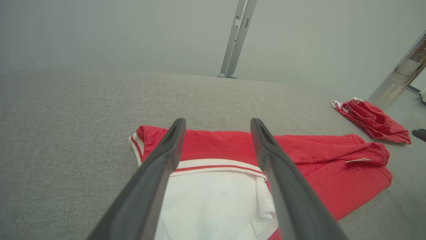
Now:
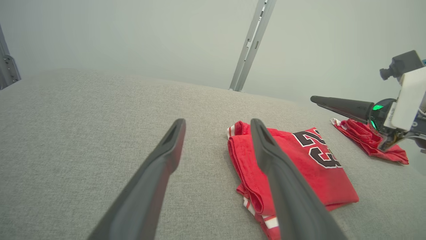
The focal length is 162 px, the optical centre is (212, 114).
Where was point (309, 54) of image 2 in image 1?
[303, 30]
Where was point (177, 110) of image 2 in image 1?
[163, 112]
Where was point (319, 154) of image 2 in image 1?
moved
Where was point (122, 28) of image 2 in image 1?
[91, 13]
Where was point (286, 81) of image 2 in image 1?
[280, 61]
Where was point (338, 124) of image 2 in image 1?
[339, 106]
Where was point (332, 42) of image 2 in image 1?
[327, 15]
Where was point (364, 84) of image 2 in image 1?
[359, 58]
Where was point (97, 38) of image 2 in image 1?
[63, 28]
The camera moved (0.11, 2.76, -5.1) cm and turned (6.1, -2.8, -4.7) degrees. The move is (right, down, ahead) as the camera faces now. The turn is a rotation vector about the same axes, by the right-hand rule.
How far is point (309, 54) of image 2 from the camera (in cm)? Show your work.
Match in image 1: (303, 30)
Lens distortion: small
Corrected for the turn = (303, 30) rotated by (-6.1, 2.8, 4.7) degrees = (315, 56)
Parallax in x = 315 - 309 = 6 px, too small to triangulate
Depth by eye: about 82.5 cm
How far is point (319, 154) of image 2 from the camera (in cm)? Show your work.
Match in image 1: it moved, so can't triangulate
Depth by eye: about 28.5 cm
